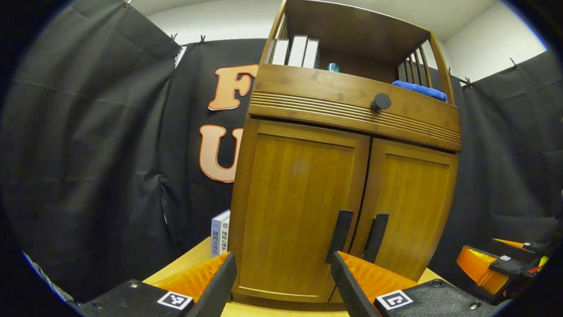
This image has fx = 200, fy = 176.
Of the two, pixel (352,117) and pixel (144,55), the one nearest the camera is pixel (352,117).
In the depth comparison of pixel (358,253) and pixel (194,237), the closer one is pixel (358,253).
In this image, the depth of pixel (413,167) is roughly 38.8 centimeters.
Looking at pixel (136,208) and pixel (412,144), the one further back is pixel (136,208).
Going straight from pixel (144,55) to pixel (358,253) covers 135.6 centimeters.
